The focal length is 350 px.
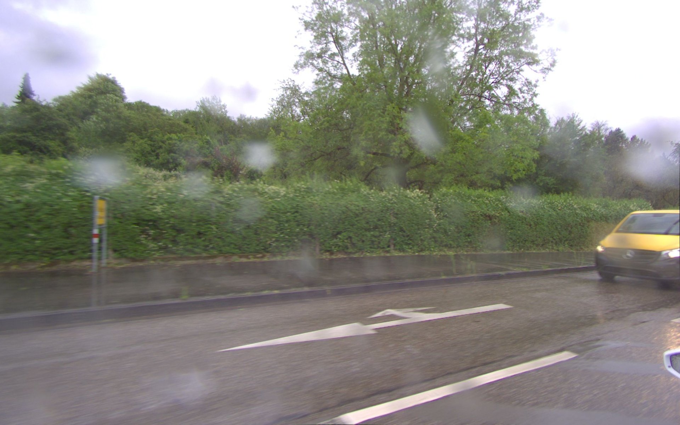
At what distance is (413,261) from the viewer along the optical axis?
1329cm

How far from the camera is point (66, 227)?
8767 millimetres

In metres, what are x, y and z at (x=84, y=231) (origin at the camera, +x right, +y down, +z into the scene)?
(-6.76, 0.41, 9.12)

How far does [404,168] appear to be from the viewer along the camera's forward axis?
2592cm

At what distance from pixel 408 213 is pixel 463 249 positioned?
9.66 ft

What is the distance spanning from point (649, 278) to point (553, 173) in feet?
58.7

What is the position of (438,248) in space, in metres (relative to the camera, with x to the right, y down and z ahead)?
(3.74, 1.27, 13.61)

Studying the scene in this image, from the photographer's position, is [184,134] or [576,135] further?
[184,134]

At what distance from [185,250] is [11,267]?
12.3 ft

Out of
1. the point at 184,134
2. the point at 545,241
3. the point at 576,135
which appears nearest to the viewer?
the point at 545,241

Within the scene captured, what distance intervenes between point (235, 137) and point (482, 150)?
56153mm

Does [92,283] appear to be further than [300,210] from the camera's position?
No

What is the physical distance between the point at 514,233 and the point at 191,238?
42.5ft

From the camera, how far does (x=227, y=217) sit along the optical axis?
34.1ft

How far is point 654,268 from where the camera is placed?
867 centimetres

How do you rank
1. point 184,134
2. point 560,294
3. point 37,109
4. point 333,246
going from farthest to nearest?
1. point 184,134
2. point 37,109
3. point 333,246
4. point 560,294

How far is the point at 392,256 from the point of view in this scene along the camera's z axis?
12.9m

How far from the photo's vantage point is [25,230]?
8365mm

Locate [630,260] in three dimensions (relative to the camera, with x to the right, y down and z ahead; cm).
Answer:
(740, 112, 895)

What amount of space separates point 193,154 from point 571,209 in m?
36.1

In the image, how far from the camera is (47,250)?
8.67 meters

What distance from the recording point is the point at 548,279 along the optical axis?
875cm

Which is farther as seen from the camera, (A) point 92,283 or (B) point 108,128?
(B) point 108,128
